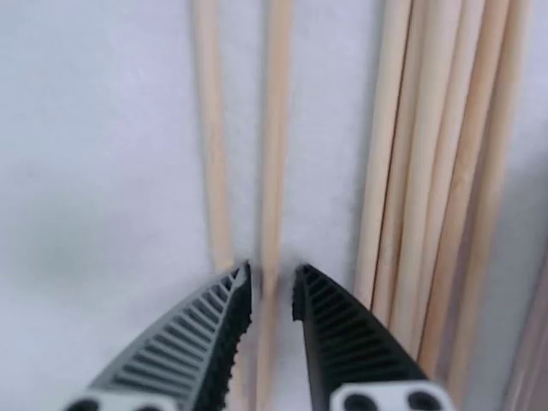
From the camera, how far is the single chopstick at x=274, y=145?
It's 10.9 centimeters away.
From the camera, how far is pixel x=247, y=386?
It's 14.5 centimeters away.
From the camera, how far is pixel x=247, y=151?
It's 11.1 centimeters away.
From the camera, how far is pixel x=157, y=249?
It's 12.4 centimeters away.
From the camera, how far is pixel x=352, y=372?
It's 10.0 centimeters away.
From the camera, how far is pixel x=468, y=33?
It's 9.4 centimeters away.
